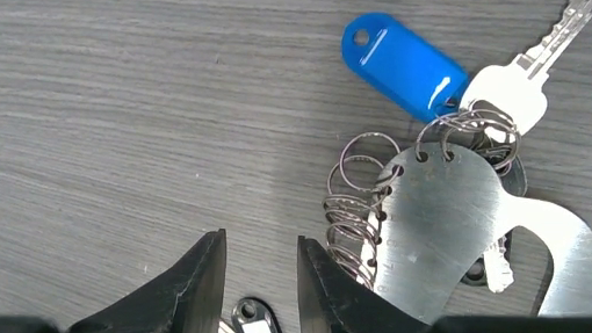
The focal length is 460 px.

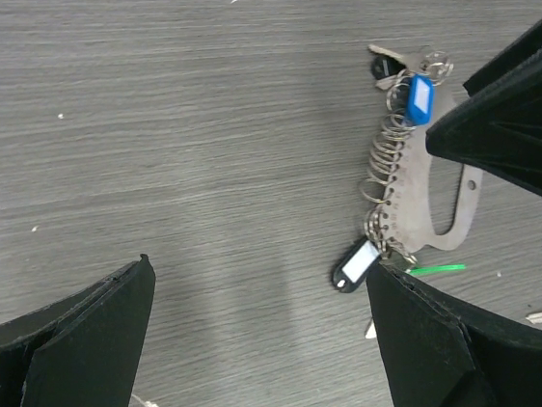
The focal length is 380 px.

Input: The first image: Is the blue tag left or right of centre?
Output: right
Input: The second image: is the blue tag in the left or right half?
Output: right
